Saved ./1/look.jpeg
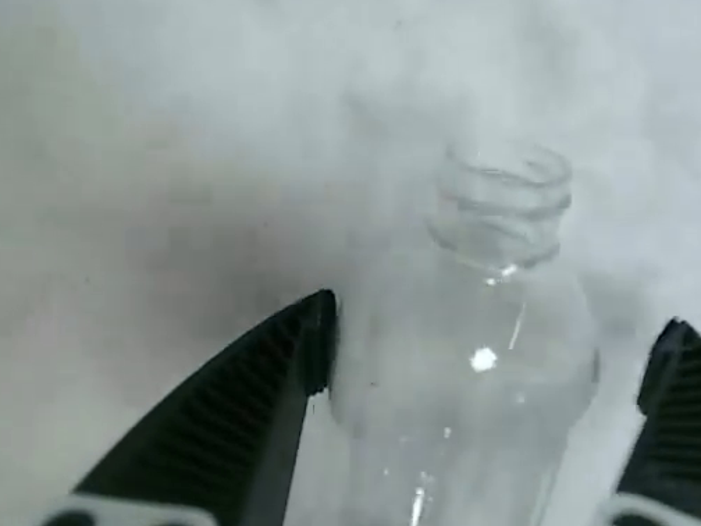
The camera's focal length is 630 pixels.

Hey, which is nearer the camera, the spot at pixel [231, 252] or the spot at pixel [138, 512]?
spot at pixel [138, 512]
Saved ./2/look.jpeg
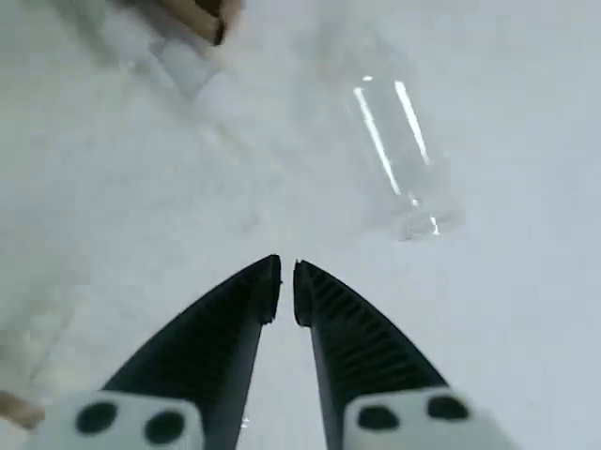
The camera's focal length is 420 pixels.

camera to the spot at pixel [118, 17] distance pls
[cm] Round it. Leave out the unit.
20
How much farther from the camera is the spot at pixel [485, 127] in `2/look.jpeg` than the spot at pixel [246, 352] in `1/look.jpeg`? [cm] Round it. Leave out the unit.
15
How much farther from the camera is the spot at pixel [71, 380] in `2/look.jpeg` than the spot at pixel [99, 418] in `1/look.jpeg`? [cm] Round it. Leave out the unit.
7
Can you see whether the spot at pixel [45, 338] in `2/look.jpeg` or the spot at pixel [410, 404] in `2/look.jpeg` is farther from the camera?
spot at pixel [45, 338] in `2/look.jpeg`
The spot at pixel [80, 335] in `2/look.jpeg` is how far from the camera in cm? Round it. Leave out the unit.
22
